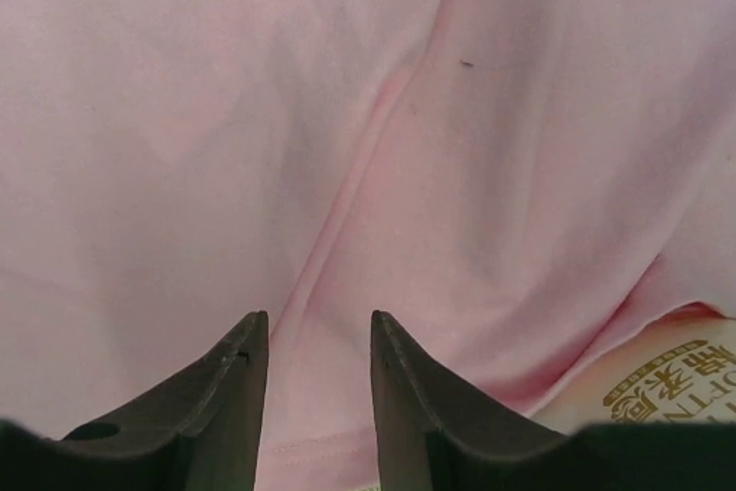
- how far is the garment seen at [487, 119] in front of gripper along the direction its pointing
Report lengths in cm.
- 8.7 cm
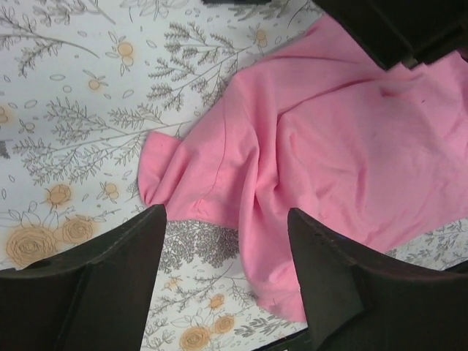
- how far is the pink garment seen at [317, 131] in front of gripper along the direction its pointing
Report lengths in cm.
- 18.7 cm
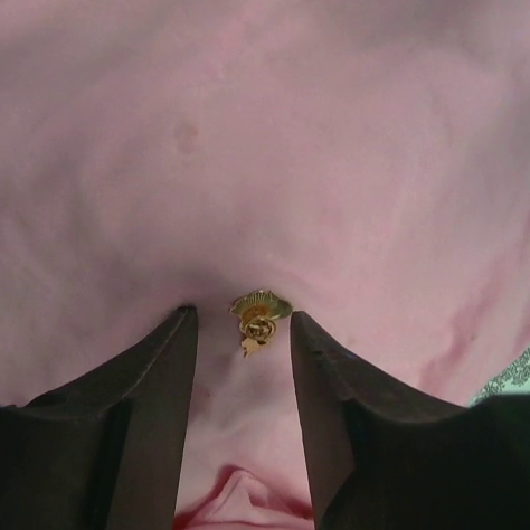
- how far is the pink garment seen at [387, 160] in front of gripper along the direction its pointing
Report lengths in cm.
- 4.2 cm
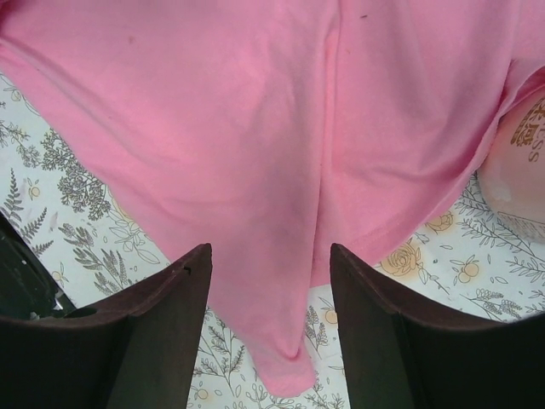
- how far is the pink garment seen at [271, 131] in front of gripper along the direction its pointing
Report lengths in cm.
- 11.5 cm
